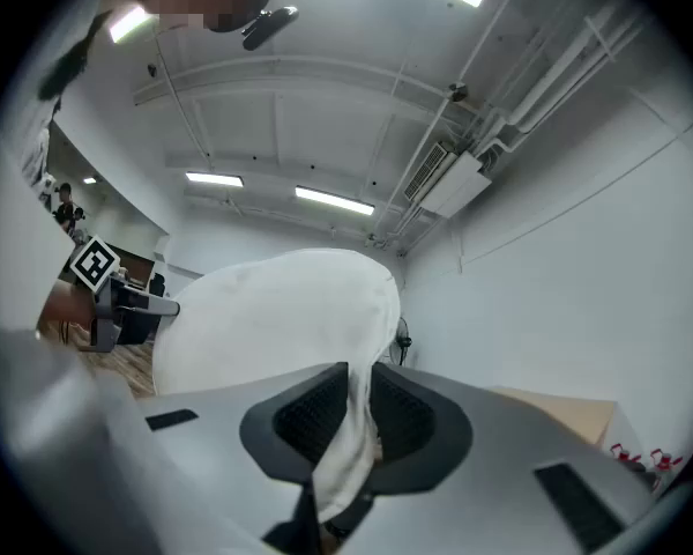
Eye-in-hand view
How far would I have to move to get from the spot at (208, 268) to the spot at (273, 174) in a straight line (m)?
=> ~2.42 m
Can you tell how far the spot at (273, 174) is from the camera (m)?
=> ~2.63 m
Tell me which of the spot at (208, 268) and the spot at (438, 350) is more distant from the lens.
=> The spot at (208, 268)
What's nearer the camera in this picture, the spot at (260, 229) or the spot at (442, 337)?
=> The spot at (442, 337)
